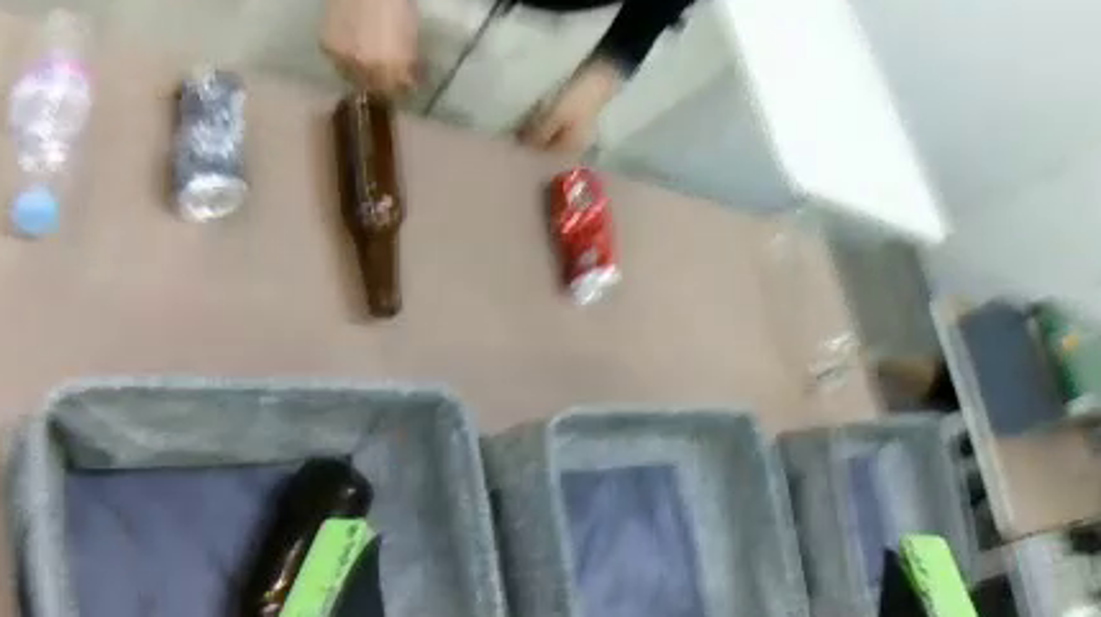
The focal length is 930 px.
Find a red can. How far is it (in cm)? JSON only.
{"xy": [579, 203], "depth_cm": 90.4}
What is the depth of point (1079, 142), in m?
3.05
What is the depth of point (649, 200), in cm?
106.7
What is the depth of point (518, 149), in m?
0.94
